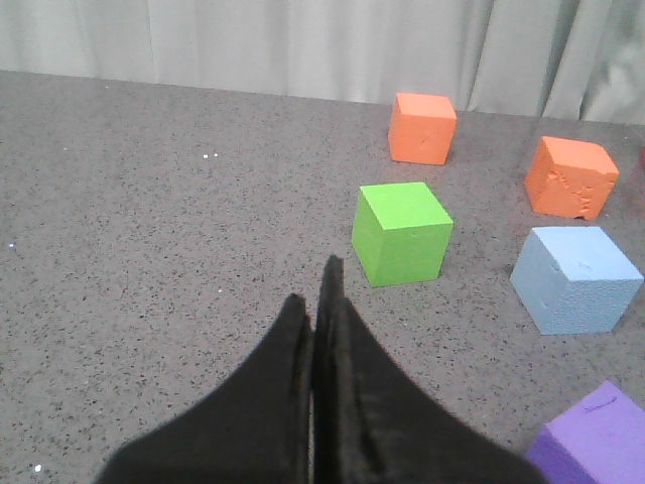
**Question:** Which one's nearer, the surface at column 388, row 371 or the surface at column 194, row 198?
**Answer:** the surface at column 388, row 371

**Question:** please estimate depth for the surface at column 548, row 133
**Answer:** 0.674 metres

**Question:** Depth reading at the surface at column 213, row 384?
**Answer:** 0.327 metres

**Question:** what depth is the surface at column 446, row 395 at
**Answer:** 0.335 metres

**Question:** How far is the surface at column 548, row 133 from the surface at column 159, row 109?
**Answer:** 0.516 metres

